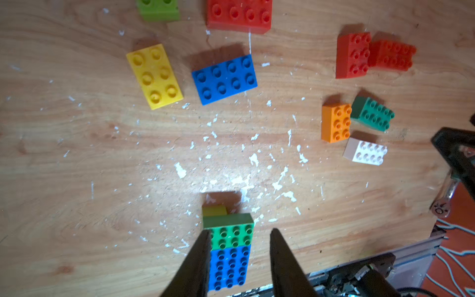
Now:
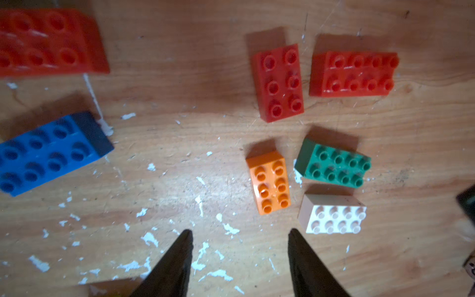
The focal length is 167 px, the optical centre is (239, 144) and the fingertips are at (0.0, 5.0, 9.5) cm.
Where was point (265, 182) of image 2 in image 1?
[339, 118]
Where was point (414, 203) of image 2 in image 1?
[407, 154]
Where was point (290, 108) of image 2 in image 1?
[362, 70]
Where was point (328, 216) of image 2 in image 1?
[367, 149]
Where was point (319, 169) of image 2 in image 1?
[368, 114]
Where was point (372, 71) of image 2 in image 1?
[403, 54]
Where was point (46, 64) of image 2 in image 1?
[254, 20]
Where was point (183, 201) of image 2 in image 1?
[280, 132]
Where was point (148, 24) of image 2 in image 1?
[291, 7]
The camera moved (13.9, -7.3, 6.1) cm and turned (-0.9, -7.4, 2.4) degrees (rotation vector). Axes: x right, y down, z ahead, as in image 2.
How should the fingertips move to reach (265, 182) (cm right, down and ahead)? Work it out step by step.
Same point in image 1: (339, 118)
Lens distortion: small
With the camera's turn undone = (339, 118) rotated by (0.9, 7.4, -2.4) degrees = (370, 108)
Shift in x = 370 - 265 = 105 px
Pixels from centre = 370 - 239 = 131 px
Depth = (focal length * move right - pixels from centre * move ahead) / shift = (167 * 13.9 - 131 * 6.1) / 105 = (2321.3 - 799.1) / 105 = 1522.2 / 105 = 14.5 cm
Right of the camera ~ 2.3 cm
Down from the camera ~ 3.1 cm
From the fingertips = (right, down, depth) - fingertips = (2.3, 3.1, 14.5) - (0.0, 5.0, 9.5) = (2.3, -1.9, 5.0) cm
Would the fingertips close on that exact spot? no
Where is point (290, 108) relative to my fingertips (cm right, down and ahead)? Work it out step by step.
Same point in image 1: (362, 70)
Lens distortion: small
With the camera's turn undone = (362, 70) rotated by (0.9, 7.4, -2.4) degrees = (396, 52)
Shift in x = 396 - 290 = 106 px
Pixels from centre = 396 - 239 = 157 px
Depth = (focal length * move right - pixels from centre * move ahead) / shift = (167 * 13.9 - 157 * 6.1) / 106 = (2321.3 - 957.7) / 106 = 1363.6 / 106 = 12.9 cm
Right of the camera ~ 3.9 cm
Down from the camera ~ -2.6 cm
From the fingertips = (right, down, depth) - fingertips = (3.9, -2.6, 12.9) - (0.0, 5.0, 9.5) = (3.9, -7.6, 3.4) cm
Would the fingertips close on that exact spot? no
